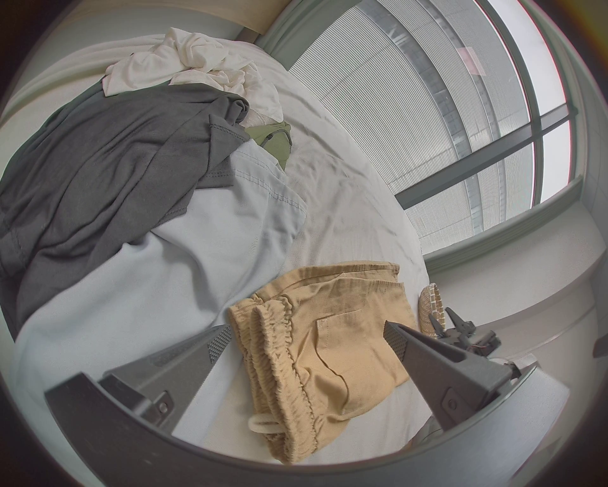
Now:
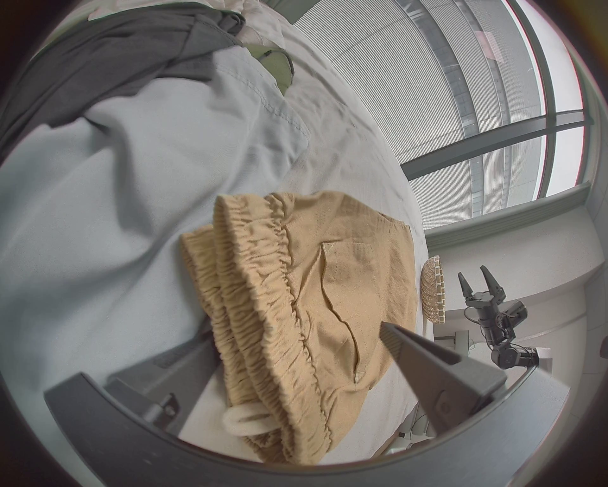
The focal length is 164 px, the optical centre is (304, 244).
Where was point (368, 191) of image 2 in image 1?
[359, 239]
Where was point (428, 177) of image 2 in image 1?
[423, 204]
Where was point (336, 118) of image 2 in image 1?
[329, 174]
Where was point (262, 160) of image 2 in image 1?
[272, 243]
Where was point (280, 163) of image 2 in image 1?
[285, 242]
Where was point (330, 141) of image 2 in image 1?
[324, 202]
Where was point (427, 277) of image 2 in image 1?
[424, 305]
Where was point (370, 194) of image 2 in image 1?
[361, 241]
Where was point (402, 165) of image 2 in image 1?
[397, 196]
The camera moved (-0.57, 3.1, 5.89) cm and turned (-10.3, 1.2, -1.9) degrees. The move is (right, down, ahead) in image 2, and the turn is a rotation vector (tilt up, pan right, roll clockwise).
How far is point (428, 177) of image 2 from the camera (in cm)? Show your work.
Match in image 1: (423, 204)
Lens distortion: too large to triangulate
Estimated depth ≈ 112.6 cm
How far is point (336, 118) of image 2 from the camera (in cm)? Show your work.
Match in image 1: (329, 174)
Lens distortion: too large to triangulate
Estimated depth ≈ 28.9 cm
